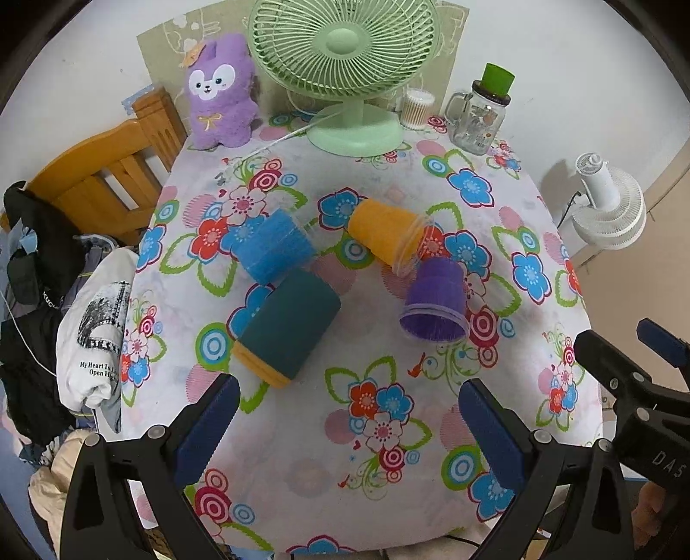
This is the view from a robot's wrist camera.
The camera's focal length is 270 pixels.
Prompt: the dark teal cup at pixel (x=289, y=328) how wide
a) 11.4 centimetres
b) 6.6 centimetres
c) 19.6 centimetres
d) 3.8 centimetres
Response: b

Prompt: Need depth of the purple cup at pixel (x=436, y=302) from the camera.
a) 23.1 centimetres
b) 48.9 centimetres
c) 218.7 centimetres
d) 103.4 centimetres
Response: a

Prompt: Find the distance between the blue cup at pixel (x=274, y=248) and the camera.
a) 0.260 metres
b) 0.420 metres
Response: a

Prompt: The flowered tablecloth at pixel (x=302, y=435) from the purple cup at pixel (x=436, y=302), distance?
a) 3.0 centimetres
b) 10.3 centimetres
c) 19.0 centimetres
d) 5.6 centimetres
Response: c

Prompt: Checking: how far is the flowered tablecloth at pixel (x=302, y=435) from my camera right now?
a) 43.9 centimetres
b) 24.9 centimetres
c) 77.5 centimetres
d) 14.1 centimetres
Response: b

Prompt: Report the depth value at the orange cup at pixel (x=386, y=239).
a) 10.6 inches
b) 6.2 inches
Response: a

